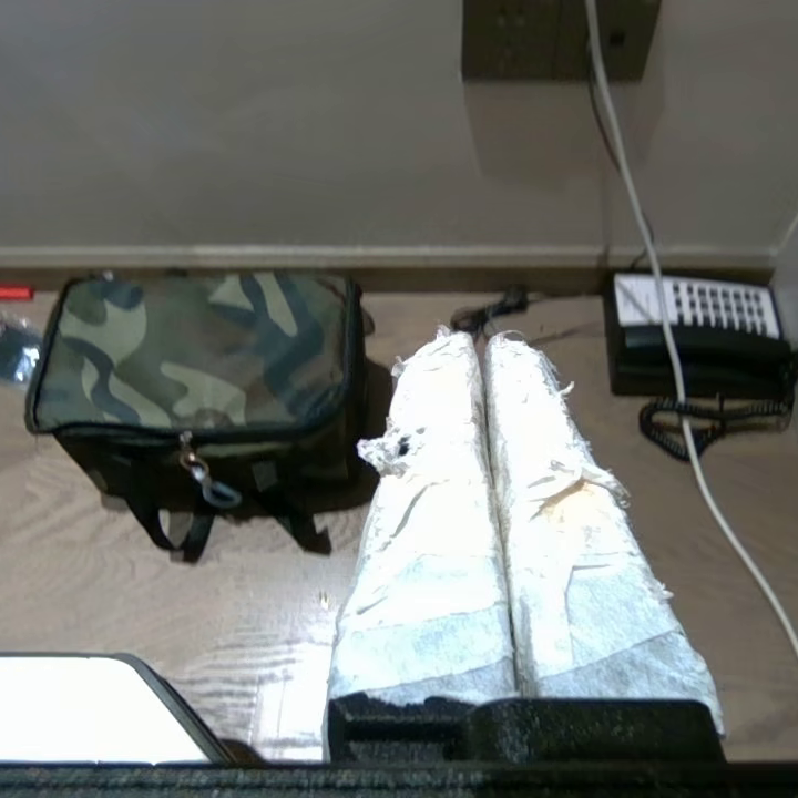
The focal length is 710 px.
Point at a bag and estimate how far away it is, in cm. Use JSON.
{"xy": [198, 355], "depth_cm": 72.2}
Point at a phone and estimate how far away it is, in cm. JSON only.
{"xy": [697, 334], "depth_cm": 84.6}
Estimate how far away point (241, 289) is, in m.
0.76
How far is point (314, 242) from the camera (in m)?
0.92
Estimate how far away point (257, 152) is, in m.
0.79
